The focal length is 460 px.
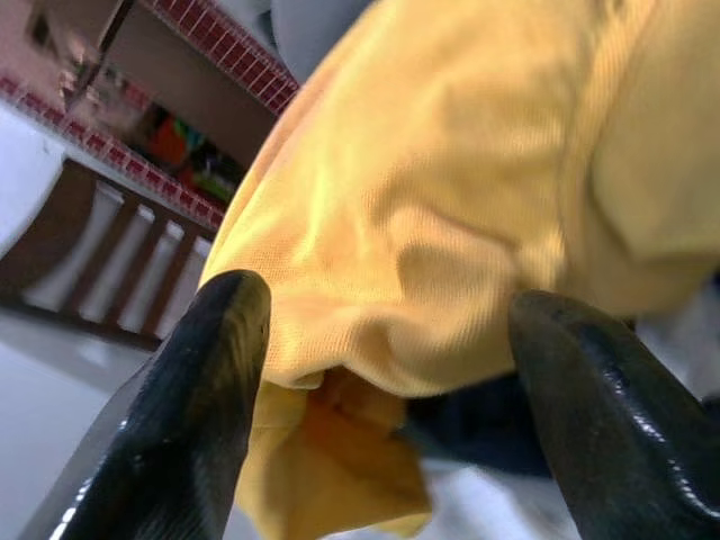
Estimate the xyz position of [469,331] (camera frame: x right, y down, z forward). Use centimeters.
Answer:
(2.6, 1.5, 11.3)

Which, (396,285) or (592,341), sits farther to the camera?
(396,285)

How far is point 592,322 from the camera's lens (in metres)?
0.075

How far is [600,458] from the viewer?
0.067 m

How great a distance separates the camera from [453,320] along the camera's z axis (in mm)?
113

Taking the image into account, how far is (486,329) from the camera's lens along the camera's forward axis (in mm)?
113

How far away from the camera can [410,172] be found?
118 mm

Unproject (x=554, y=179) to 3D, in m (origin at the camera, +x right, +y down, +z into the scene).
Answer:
(0.047, -0.023, 0.114)

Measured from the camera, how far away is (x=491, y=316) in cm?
11.3

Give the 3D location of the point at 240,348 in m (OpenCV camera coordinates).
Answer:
(-0.021, 0.013, 0.077)

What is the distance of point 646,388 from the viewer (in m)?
0.063

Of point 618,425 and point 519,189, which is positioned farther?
point 519,189

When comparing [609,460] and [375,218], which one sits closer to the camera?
[609,460]

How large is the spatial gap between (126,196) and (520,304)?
1101 millimetres

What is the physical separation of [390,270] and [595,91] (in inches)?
2.54

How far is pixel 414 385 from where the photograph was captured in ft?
0.379

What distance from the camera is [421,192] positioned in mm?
118

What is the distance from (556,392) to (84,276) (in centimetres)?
103.9

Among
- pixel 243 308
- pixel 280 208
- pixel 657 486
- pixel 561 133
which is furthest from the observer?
pixel 280 208

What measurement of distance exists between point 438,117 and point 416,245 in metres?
0.034

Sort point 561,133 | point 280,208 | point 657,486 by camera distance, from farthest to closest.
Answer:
1. point 280,208
2. point 561,133
3. point 657,486

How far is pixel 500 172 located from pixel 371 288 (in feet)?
0.144
